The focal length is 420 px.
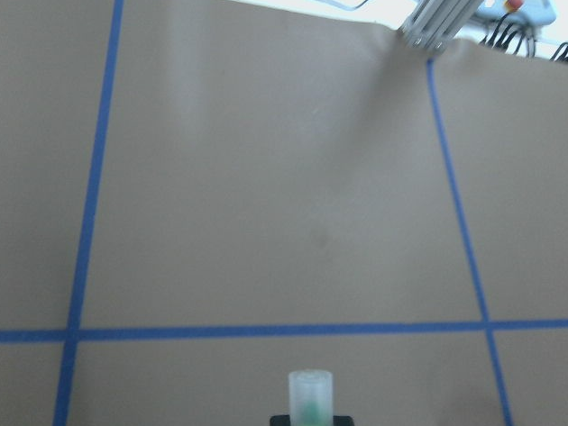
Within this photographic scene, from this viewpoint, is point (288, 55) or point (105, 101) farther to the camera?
point (288, 55)

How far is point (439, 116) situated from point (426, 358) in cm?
30.7

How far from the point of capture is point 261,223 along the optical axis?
42.0 cm

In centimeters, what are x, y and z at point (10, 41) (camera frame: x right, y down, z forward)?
(-27.9, -17.5, 42.4)

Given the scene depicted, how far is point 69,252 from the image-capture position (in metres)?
0.36

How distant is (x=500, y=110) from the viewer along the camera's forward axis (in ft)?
1.91

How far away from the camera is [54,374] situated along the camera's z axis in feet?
1.06

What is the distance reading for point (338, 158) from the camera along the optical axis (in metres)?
0.48

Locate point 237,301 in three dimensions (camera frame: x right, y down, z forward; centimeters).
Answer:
(-4.3, 8.1, 38.2)

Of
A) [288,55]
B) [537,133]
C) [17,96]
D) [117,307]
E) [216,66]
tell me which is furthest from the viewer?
[537,133]

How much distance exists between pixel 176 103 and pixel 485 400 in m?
0.44

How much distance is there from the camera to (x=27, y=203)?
1.202 ft

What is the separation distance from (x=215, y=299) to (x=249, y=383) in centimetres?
7.8

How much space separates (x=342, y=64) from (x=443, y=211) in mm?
224

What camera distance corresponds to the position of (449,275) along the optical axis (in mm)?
455

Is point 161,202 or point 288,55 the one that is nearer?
point 161,202

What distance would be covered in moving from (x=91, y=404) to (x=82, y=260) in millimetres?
117

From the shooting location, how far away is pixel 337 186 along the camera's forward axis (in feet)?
1.51

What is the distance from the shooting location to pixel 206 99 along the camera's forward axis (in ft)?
1.51

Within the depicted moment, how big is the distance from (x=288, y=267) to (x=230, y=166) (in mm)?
122

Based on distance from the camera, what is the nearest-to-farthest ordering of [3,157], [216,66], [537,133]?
[3,157] < [216,66] < [537,133]

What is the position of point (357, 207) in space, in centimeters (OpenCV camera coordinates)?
(8.0, -0.6, 45.8)

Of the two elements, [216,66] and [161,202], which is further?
[216,66]
